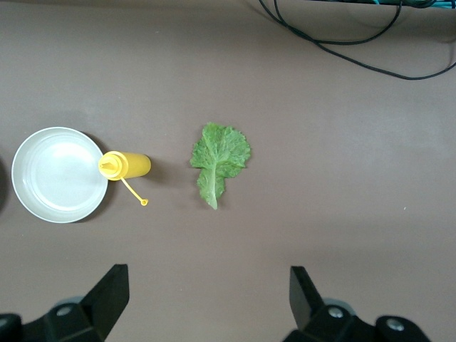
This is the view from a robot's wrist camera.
Along the camera's viewing axis, the leaf at (222,151) is 0.567 meters out.
In its own frame, the gripper should go toward the leaf at (222,151) by 0.000 meters right and 0.055 meters up.
